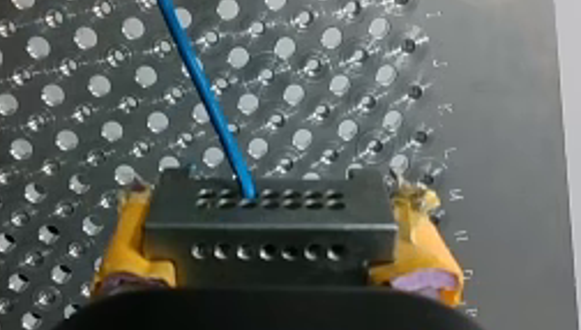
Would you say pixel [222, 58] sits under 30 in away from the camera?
Yes.
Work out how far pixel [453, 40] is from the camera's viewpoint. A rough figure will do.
Around 13 in.
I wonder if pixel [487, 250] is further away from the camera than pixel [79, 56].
Yes.
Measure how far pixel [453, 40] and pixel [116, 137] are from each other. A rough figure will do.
Around 6 in.
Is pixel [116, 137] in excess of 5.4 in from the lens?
Yes.
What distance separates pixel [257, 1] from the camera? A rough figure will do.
Around 12 in.
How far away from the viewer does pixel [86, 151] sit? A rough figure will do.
Around 12 in.
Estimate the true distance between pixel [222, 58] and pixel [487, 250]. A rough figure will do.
Around 6 in.
